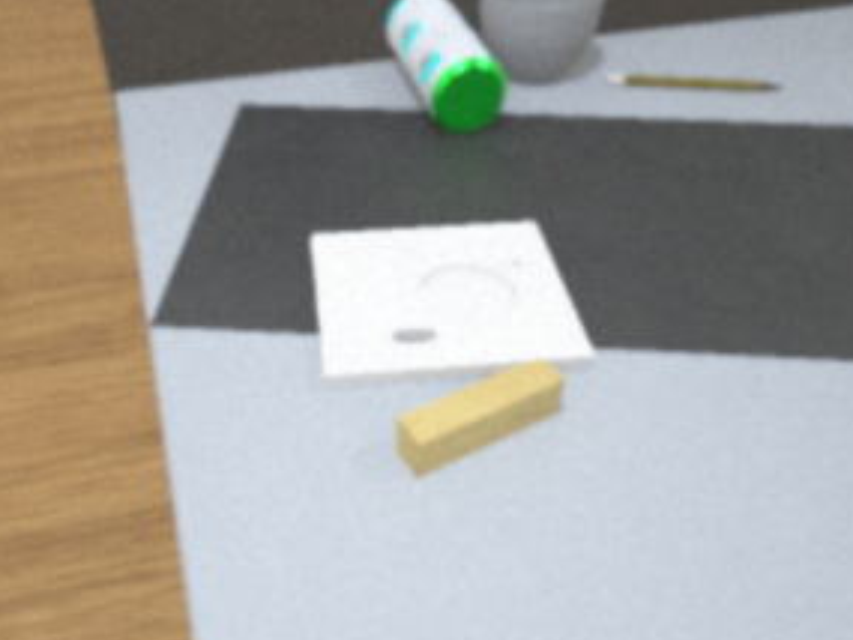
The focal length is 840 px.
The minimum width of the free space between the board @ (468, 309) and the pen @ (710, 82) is 216 millimetres.
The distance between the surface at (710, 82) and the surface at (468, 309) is 334 millimetres.
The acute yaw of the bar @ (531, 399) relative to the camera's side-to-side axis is 33 degrees.
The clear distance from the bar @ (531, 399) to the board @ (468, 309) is 12 millimetres.
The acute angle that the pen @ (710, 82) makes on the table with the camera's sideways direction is 3 degrees.
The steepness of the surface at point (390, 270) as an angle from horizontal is 0 degrees.
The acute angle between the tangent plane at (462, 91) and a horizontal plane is 89 degrees.
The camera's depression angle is 40 degrees.
